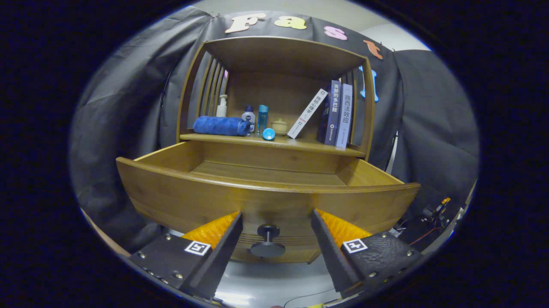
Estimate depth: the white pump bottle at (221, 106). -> about 20.4 inches
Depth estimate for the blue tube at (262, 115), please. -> about 21.7 inches
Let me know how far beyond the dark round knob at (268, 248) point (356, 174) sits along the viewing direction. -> about 9.5 inches
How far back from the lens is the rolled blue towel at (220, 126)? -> about 14.4 inches
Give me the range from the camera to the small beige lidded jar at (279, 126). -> about 21.4 inches
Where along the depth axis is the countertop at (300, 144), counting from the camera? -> about 14.2 inches
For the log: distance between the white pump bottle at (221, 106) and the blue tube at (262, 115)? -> about 7.1 inches
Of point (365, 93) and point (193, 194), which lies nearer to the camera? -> point (193, 194)
